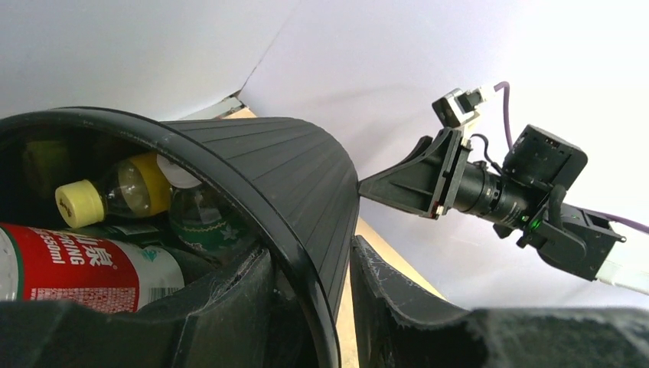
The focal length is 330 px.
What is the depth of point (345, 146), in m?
0.647
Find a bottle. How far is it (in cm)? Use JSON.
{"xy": [129, 195], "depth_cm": 18.0}
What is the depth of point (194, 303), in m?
0.074
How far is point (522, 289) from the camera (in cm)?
67.4
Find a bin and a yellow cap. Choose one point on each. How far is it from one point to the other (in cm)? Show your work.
Bin: pixel (136, 340), depth: about 4.4 cm
Yellow cap: pixel (79, 205), depth: about 16.9 cm
Gap in the image plane: about 10.4 cm
Depth gap = 16.9 - 4.4 = 12.5 cm
Distance = sqrt(gap in the image plane^2 + depth gap^2) = sqrt(10.4^2 + 12.5^2) = 16.3 cm
